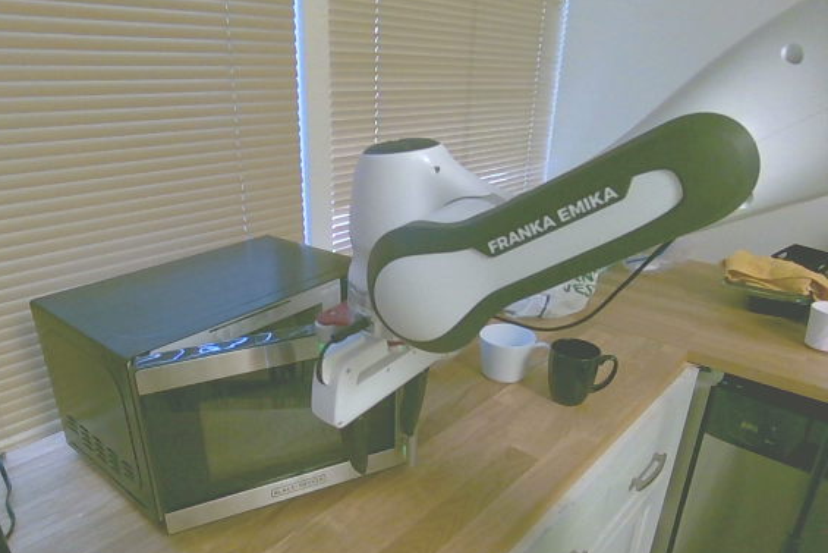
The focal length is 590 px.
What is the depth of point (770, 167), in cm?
32.0
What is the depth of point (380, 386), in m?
0.60
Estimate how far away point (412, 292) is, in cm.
41.1
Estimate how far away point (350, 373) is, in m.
0.55
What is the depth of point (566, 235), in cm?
35.9
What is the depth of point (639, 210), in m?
0.34
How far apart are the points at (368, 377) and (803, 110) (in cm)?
38.4
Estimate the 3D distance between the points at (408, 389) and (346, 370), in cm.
15.8
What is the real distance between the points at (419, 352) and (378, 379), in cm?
6.9
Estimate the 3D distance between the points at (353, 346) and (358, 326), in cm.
2.0
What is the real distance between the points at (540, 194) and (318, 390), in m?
0.28
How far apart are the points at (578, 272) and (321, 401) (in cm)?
27.9
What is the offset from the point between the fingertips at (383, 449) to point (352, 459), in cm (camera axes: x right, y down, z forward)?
-3.5, 0.3, -3.8
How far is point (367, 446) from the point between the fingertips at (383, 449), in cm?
5.9
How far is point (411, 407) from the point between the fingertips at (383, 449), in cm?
5.9
